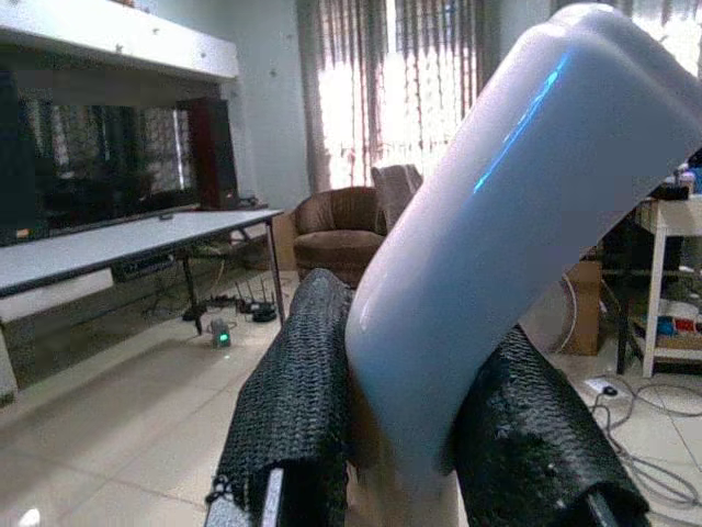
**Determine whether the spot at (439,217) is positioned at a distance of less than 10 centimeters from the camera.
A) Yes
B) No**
A

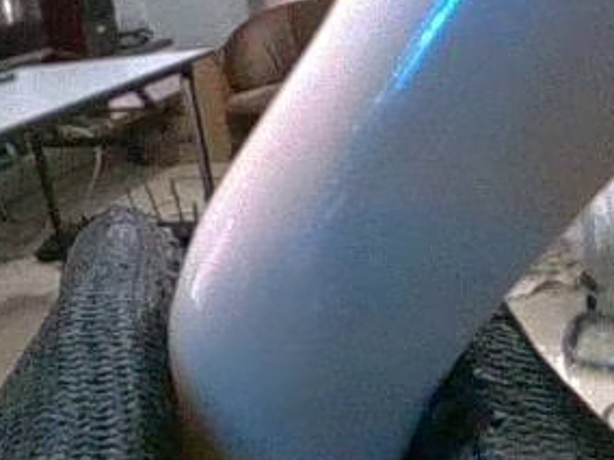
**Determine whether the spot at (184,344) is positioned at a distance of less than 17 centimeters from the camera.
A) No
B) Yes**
B

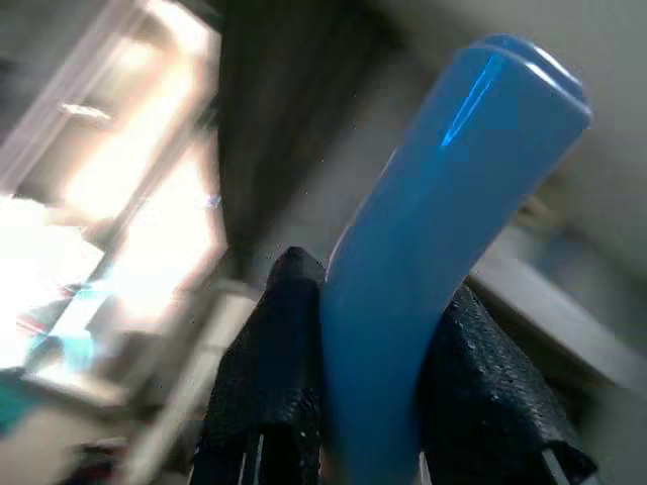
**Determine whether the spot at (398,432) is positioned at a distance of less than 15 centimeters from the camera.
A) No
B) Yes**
B

